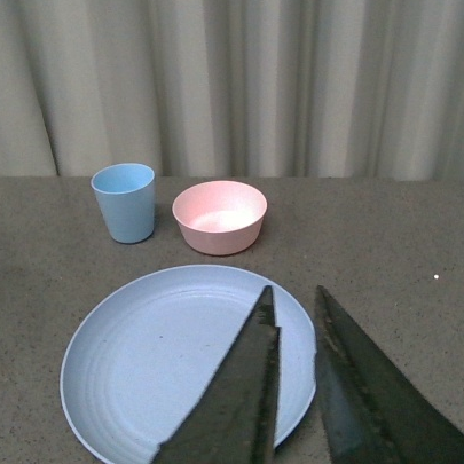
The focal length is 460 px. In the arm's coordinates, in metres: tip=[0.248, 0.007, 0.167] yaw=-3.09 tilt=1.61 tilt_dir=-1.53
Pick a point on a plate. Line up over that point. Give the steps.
Plate: at (144, 355)
Going straight down, the gripper lands: below the picture
Error right in the picture ~ -0.109 m
Error up in the picture ~ 0.225 m
Picture right, in the arm's axes = (cos(yaw), sin(yaw)) = (cos(-3.09), sin(-3.09)) = (-0.999, -0.052)
Picture up, in the arm's axes = (-sin(yaw), cos(yaw)) = (0.052, -0.999)
Move = error right * picture right + error up * picture up = -0.109 * (-0.999, -0.052) + 0.225 * (0.052, -0.999) = (0.121, -0.219) m
Goal = tip + move = (0.248, 0.007) + (0.121, -0.219) = (0.369, -0.212) m
Distance to move = sqrt(0.121**2 + (-0.219)**2) = 0.250 m
Lined up already (within 0.02 m)? 0.250 >= 0.02, so no
